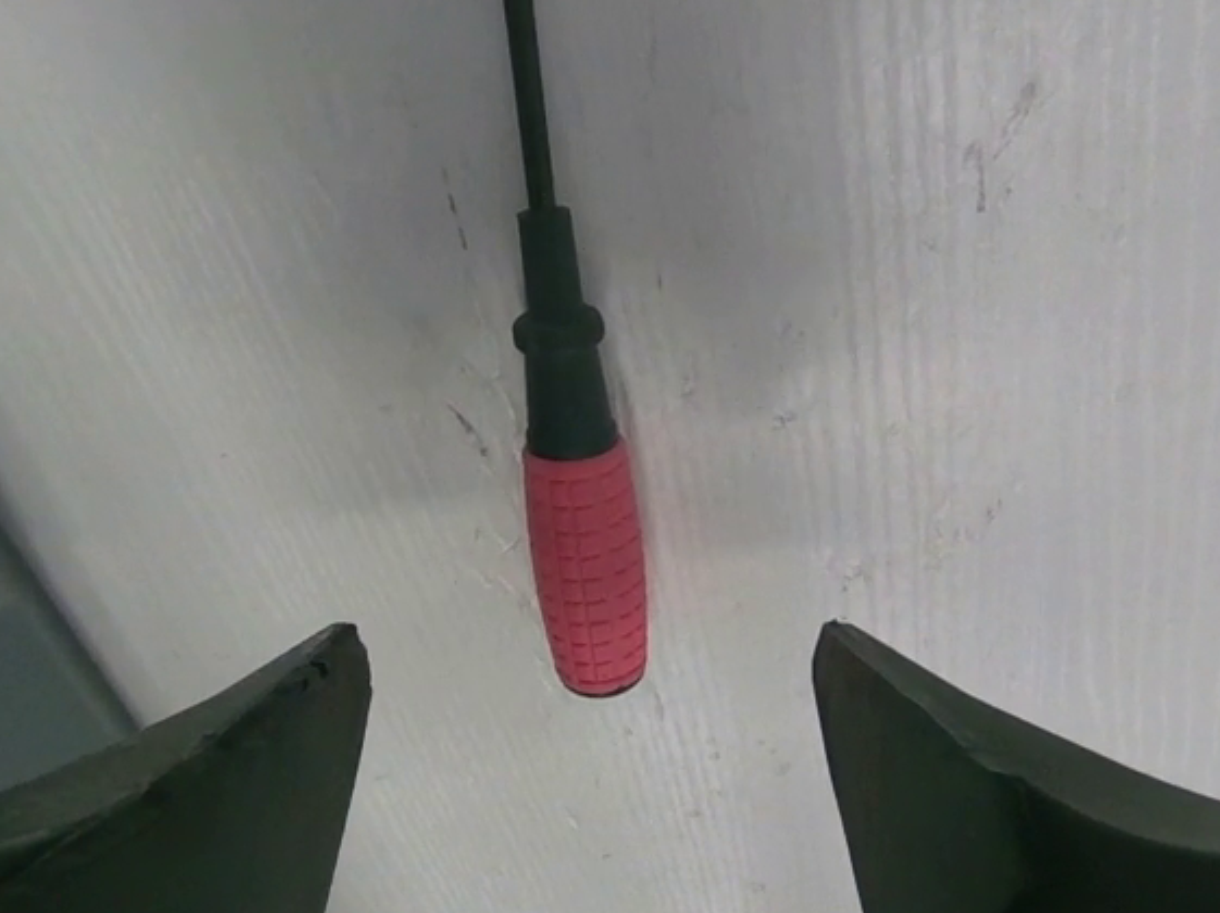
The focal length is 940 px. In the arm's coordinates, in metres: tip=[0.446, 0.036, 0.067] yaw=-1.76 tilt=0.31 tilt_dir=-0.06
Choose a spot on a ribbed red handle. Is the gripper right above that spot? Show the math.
Ribbed red handle: at (577, 490)
Going straight down, the gripper lands at: (601, 534)
Offset right in the image ≈ -0.004 m
Offset up in the image ≈ 0.008 m
Image right, in the arm's axes = (cos(yaw), sin(yaw)) = (cos(-1.76), sin(-1.76)) = (-0.188, -0.982)
Image up, in the arm's axes = (-sin(yaw), cos(yaw)) = (0.982, -0.188)
Move = offset right * image right + offset up * image up = -0.004 * (-0.188, -0.982) + 0.008 * (0.982, -0.188) = (0.009, 0.002) m
New position = tip + move = (0.446, 0.036) + (0.009, 0.002) = (0.455, 0.038) m
Distance to move = sqrt(0.009^2 + 0.002^2) = 0.009 m
Lined up (within 0.02 m)? 0.009 < 0.02, so yes
